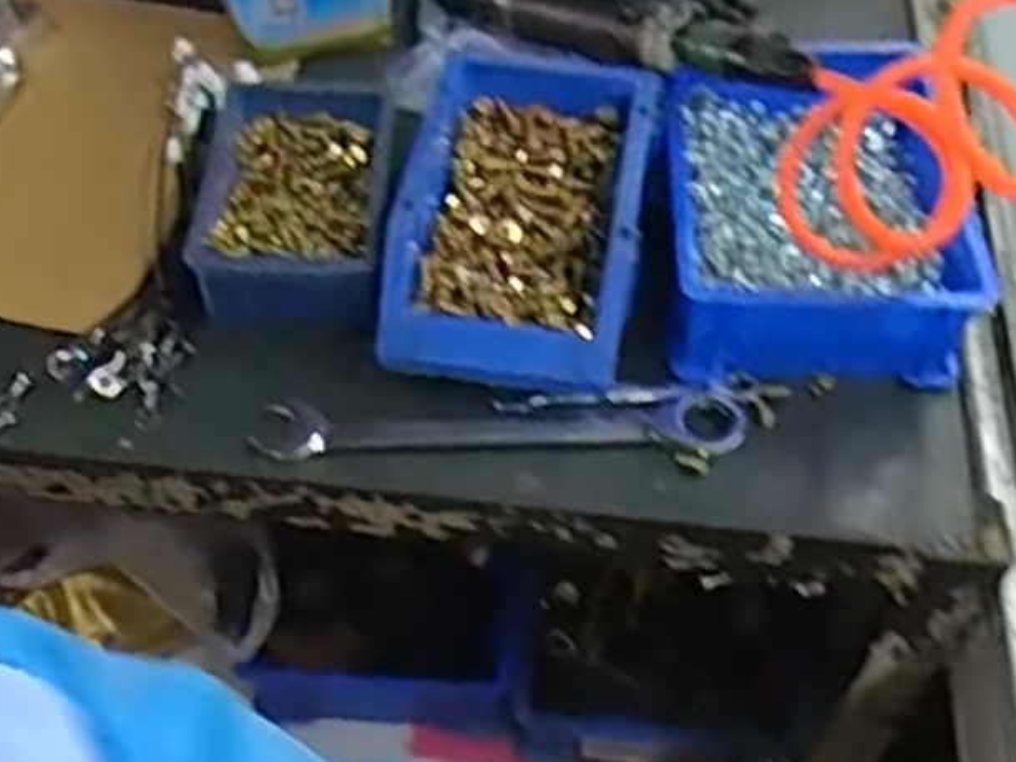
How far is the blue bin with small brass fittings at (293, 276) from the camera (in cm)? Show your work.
Edge pixels: (284, 83), (286, 323)
Real span parallel to the image plane ≈ 12.7 cm
Span in the image = √((286 − 284)² + (323 − 83)²) = 240 px
Focal length ≈ 1250 px
Depth = focal length × real span ÷ span in the image = 1250 × 12.7 ÷ 240 = 66.1 cm
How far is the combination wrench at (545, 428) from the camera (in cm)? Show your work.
Edge pixels: (255, 428), (749, 422)
Real span parallel to the image plane ≈ 23.7 cm
Span in the image = √((749 − 255)² + (428 − 422)²) = 494 px
Depth = focal length × real span ÷ span in the image = 1250 × 23.7 ÷ 494 = 60.0 cm
